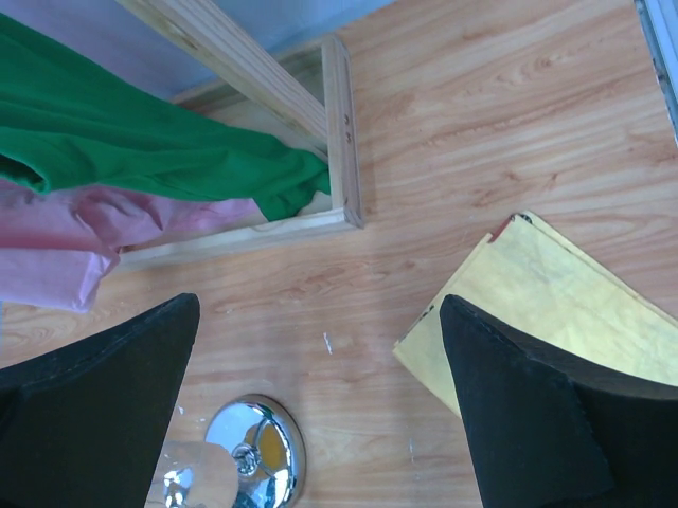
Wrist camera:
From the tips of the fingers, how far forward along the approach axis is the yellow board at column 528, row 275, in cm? 16.1
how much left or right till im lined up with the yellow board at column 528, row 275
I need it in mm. right: 195
